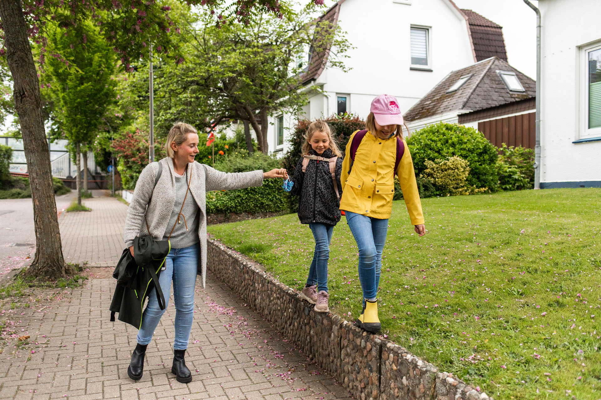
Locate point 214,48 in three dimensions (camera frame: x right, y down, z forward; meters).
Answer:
(-3.10, -5.46, 17.67)

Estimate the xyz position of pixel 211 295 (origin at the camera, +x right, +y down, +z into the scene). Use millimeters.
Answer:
(-1294, 1380, 7098)

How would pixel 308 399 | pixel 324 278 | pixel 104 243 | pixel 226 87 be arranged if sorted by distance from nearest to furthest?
1. pixel 308 399
2. pixel 324 278
3. pixel 104 243
4. pixel 226 87

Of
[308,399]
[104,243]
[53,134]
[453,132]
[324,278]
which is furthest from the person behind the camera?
[53,134]

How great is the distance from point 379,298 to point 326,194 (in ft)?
3.71

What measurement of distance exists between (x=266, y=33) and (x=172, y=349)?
15.8 m

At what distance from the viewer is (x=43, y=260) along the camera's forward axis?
745 centimetres

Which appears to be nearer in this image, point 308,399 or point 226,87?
point 308,399

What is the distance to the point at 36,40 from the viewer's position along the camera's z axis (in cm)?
906

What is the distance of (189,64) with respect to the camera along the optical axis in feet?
52.2

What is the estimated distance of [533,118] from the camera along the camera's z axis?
14070 millimetres

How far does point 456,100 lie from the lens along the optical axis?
18.2m

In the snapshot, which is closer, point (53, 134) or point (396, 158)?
point (396, 158)

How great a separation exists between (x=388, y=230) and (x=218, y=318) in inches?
136

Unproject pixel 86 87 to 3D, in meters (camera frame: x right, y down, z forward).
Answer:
(-7.99, -4.22, 18.27)

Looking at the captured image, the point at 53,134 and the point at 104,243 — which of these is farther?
the point at 53,134

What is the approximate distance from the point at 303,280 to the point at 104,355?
224 cm

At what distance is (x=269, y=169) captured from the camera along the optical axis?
50.3ft

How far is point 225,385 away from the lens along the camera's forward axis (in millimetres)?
3994

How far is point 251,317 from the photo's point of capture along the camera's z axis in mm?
5969

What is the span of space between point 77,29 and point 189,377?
7.91 meters

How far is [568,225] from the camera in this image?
639cm

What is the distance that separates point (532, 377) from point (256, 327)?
3.37 metres
